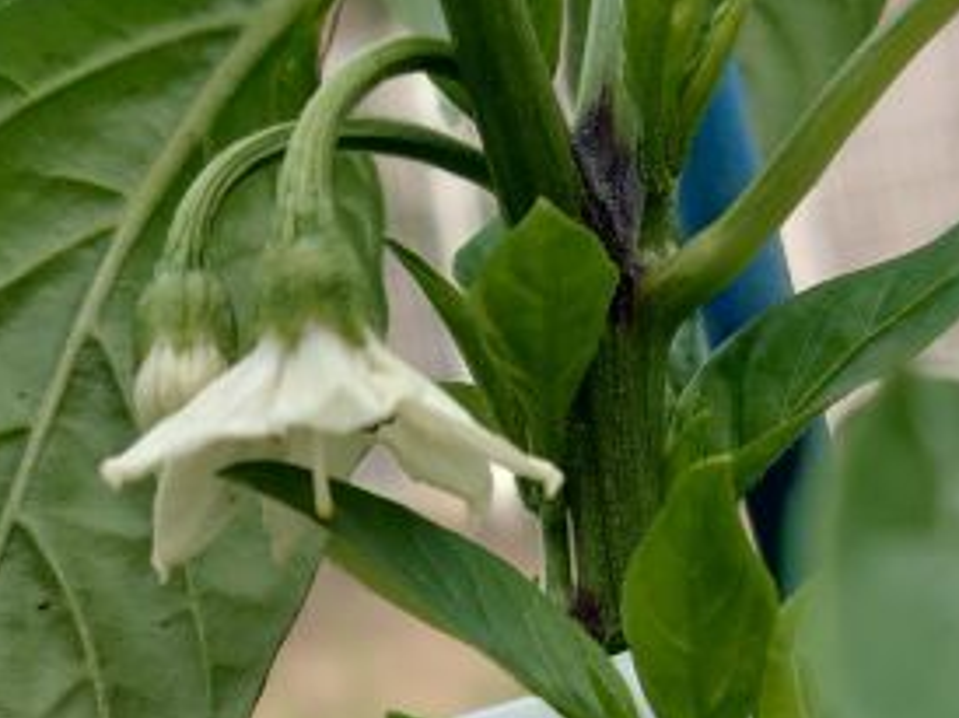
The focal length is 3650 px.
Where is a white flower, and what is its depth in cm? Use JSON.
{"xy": [313, 432], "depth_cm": 21.7}
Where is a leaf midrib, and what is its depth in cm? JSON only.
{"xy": [29, 460], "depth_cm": 23.8}
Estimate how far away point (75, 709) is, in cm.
23.5
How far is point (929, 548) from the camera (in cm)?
17.2
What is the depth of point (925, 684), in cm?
16.6
